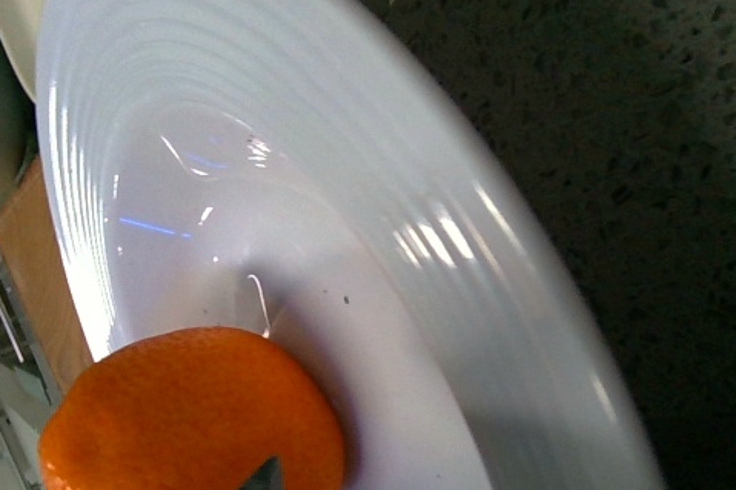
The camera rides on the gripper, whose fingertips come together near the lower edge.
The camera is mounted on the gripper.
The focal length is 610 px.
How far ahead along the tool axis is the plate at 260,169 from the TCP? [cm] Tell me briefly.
5.5cm from the fingertips.

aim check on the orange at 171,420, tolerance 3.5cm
no

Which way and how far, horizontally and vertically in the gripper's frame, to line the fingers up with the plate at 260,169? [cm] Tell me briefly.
The gripper should go 3.3cm left and 3.5cm up.

